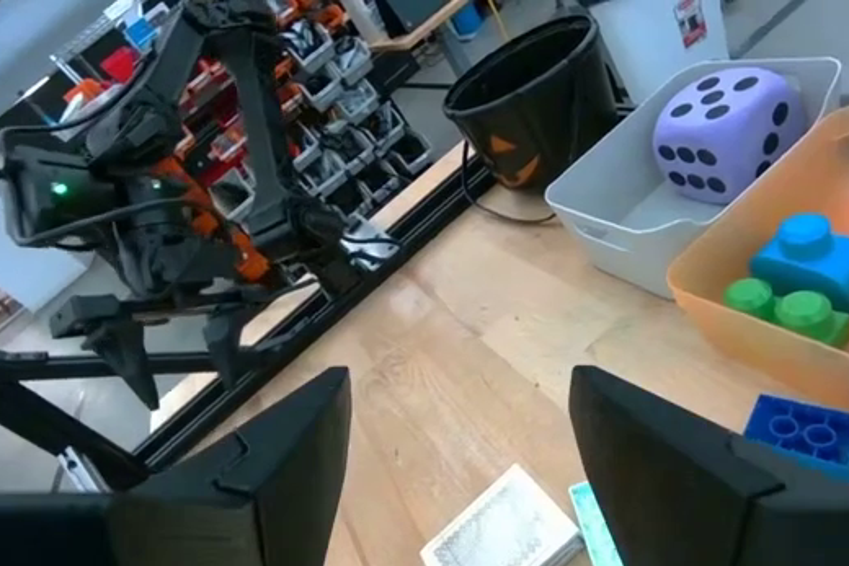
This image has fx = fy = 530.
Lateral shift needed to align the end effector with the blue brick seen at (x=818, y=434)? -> 8.1 in to the right, more or less.
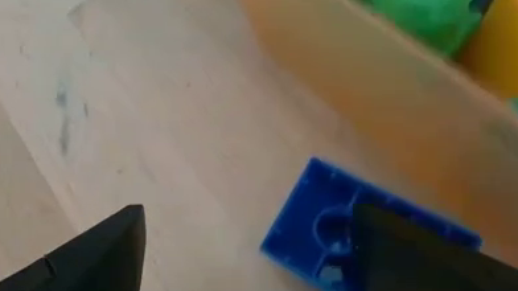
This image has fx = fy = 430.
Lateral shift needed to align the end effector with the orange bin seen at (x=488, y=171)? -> 2.0 in to the right, more or less.
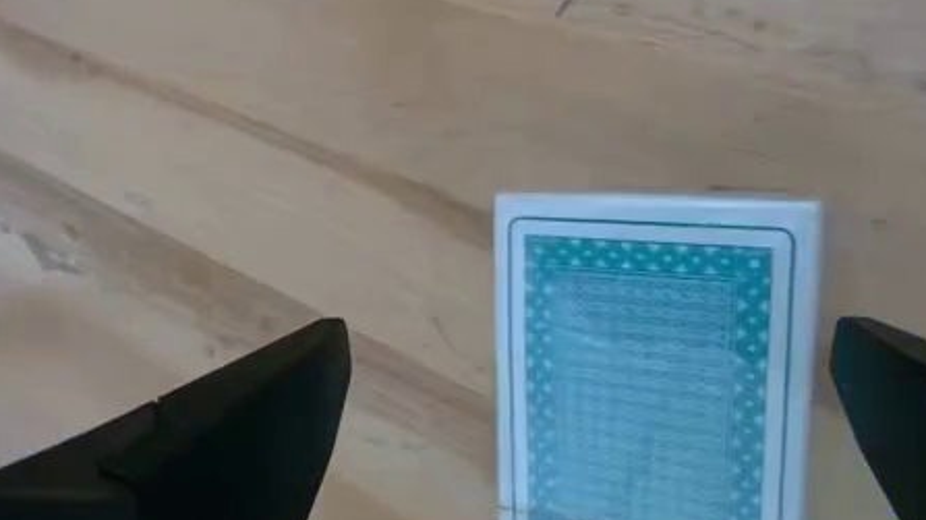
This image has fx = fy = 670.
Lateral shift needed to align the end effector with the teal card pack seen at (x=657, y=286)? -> 0.6 in to the right, more or less.
